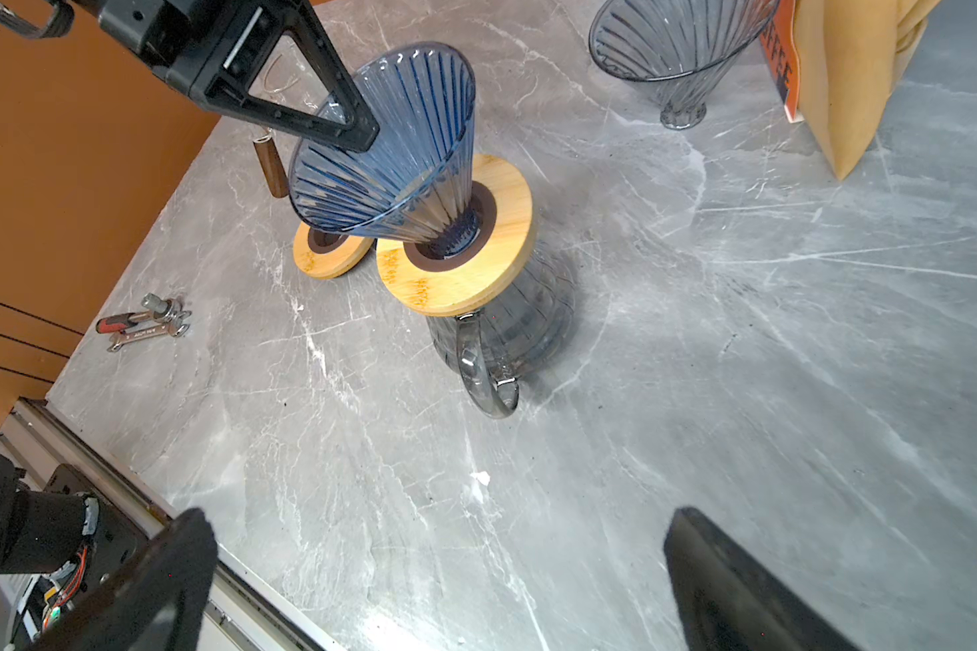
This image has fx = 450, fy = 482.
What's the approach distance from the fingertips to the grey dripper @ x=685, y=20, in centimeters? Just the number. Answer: 30.6
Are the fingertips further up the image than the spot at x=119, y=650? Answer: yes
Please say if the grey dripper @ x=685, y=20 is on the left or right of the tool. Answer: right
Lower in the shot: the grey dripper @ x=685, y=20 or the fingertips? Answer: the fingertips
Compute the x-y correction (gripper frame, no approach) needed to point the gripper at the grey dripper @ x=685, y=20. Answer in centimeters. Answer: right 17.9, then up 9.6
